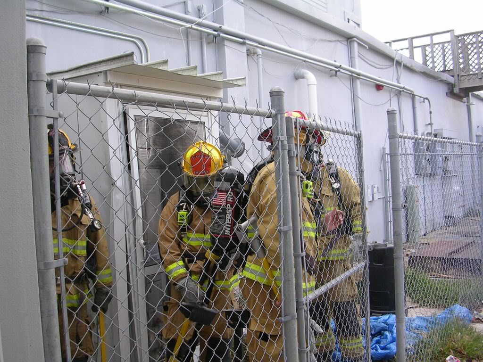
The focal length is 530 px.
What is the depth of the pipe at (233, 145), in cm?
495.0
